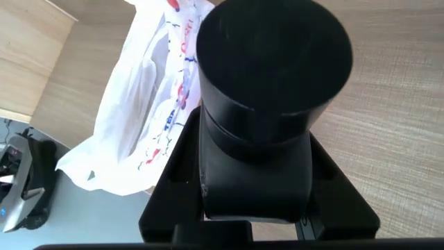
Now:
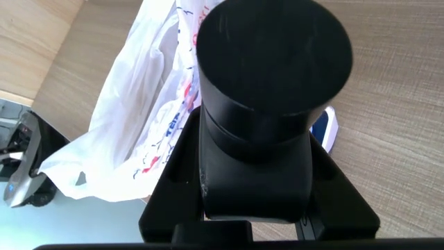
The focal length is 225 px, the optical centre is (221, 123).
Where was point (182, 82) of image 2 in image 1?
[175, 84]
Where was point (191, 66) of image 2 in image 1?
[181, 69]
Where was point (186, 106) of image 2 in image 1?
[180, 104]
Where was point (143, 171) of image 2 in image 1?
[146, 162]
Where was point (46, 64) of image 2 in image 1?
[42, 82]
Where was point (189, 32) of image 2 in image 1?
[178, 41]
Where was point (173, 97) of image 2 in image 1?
[167, 97]
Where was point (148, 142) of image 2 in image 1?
[149, 136]
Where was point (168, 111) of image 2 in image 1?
[164, 109]
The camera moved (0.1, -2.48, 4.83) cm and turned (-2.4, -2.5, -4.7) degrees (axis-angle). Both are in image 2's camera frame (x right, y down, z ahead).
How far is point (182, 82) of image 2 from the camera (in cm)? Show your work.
In image 1: (175, 84)
Lens distortion: small
Corrected for the turn = (175, 84) rotated by (2.4, 2.5, 4.7) degrees = (189, 71)
Shift in y = 71 - 82 = -11 px
Pixels from centre = 71 - 123 = -52 px
Depth = (focal length × move down - pixels from centre × move ahead) / shift = (225 × (-2.48) - (-52) × 4.83) / (-11) = (-558 - (-251.16)) / (-11) = -306.84 / (-11) = 27.9 cm
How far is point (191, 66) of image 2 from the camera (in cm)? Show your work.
In image 1: (181, 69)
Lens distortion: small
Corrected for the turn = (181, 69) rotated by (2.4, 2.5, 4.7) degrees = (196, 57)
Shift in y = 57 - 66 = -9 px, too small to triangulate
Depth ≈ 27.0 cm
